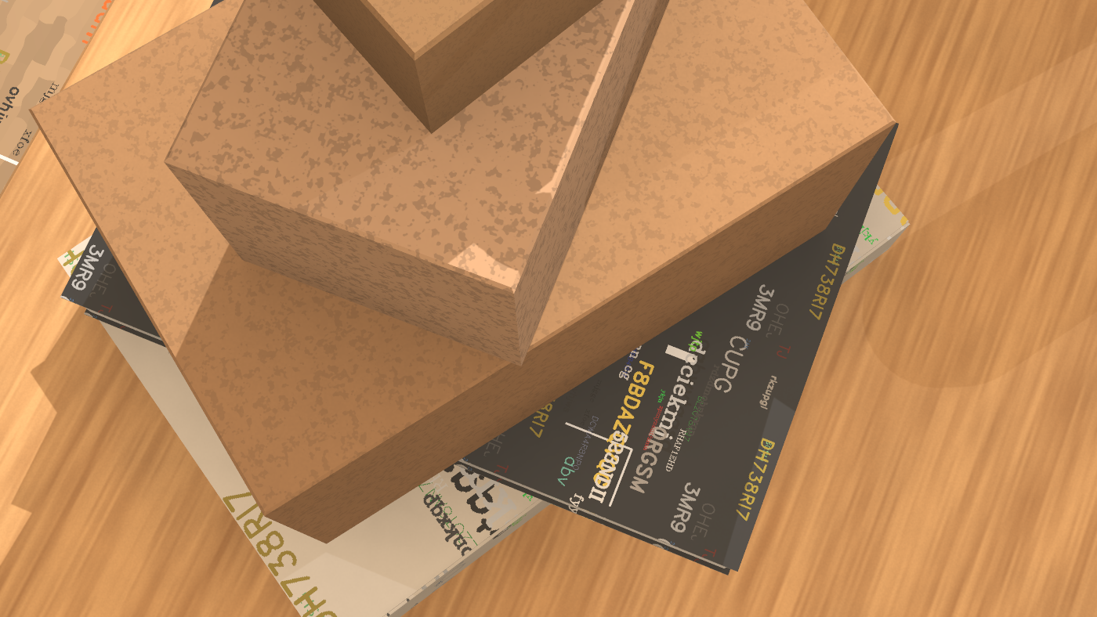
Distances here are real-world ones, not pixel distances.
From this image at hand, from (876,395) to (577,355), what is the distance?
151 millimetres

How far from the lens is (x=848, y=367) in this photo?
46.8cm

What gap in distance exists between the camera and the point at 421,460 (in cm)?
36.8

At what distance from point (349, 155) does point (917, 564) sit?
0.926 feet

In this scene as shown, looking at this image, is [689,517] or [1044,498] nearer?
[689,517]

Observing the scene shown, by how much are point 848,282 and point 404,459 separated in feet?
0.66

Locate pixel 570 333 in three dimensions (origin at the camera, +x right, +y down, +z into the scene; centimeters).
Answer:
(0.6, 0.6, 33.1)

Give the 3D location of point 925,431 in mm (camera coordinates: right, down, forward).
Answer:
(135, 44, 462)

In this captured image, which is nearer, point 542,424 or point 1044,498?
point 542,424

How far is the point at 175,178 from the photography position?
0.33 metres

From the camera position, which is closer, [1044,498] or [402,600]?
[402,600]

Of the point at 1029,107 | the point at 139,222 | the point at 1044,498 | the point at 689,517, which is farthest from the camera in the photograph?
the point at 1029,107

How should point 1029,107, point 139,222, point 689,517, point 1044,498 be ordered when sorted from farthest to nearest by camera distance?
point 1029,107, point 1044,498, point 689,517, point 139,222

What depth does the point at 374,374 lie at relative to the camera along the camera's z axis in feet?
1.05

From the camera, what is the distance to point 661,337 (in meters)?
0.41

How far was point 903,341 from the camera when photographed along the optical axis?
0.47m

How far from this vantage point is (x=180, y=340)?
0.32 metres

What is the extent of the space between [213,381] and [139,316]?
0.11 meters

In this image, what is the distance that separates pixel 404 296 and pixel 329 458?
1.93 inches

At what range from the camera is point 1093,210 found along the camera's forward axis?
48.3 centimetres

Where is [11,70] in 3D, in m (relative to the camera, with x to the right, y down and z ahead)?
(-0.530, -0.235, 1.268)

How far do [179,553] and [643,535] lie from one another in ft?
0.54

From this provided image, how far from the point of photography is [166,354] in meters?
0.44
